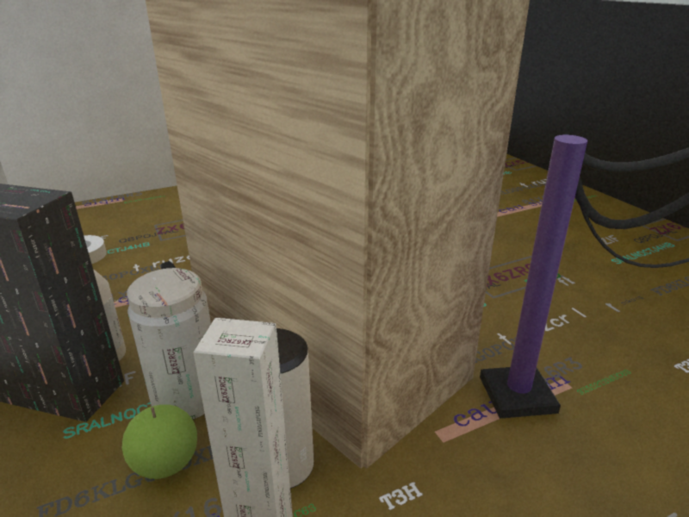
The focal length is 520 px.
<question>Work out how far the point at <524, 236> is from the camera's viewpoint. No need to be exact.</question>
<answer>~85 cm</answer>
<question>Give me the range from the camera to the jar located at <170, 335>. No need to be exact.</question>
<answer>~45 cm</answer>
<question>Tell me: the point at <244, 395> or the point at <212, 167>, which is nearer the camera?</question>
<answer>the point at <244, 395></answer>
